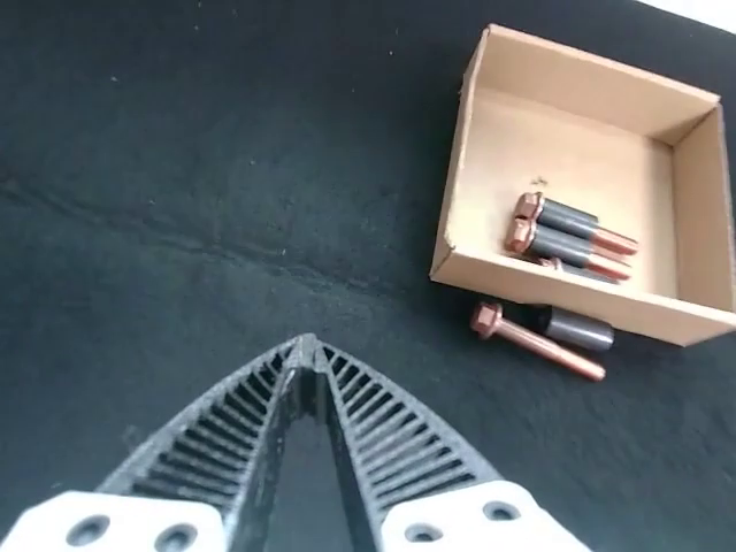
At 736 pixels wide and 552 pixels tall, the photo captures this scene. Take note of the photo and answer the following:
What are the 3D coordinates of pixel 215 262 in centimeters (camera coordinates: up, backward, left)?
(0.6, -25.9, 7.6)

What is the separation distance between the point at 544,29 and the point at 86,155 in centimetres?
29.9

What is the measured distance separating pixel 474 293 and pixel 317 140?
4.86 inches

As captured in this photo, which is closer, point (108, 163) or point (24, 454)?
point (24, 454)

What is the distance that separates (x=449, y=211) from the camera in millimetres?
255

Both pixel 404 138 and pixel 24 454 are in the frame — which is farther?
pixel 404 138

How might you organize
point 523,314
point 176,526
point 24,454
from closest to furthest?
1. point 176,526
2. point 24,454
3. point 523,314

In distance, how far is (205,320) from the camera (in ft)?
0.807

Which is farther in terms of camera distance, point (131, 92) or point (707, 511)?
point (131, 92)

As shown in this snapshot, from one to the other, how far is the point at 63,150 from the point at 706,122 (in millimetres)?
364

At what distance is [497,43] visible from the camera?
1.003ft

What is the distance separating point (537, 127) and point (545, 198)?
0.065 metres

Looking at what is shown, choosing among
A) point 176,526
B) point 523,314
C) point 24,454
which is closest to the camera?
point 176,526

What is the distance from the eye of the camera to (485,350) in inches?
10.12

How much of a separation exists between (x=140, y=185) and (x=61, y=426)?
12.2cm

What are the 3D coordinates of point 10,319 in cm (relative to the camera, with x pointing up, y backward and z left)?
(-2.0, -23.5, 16.2)

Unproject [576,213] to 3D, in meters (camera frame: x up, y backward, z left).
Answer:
(0.032, -0.274, -0.109)

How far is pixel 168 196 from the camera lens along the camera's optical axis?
0.888 ft

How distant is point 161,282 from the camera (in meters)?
0.251

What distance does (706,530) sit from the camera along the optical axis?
233 millimetres

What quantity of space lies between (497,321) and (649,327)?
0.079m

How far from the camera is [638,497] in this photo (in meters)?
0.236

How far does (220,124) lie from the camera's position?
0.961 feet
